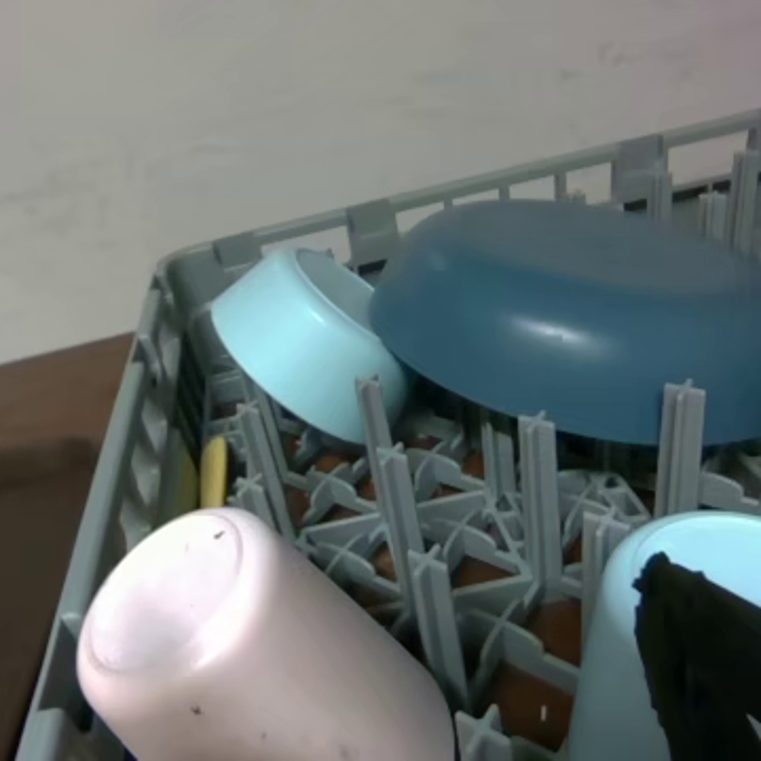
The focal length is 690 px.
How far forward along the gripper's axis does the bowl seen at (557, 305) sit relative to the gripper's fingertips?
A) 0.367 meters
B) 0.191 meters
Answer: B) 0.191 meters
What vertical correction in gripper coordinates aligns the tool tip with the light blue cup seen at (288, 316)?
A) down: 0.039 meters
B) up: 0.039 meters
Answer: A) down: 0.039 meters
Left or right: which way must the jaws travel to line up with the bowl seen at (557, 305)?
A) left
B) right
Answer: B) right
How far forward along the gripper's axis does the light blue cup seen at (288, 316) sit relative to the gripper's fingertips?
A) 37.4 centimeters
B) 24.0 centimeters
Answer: B) 24.0 centimeters
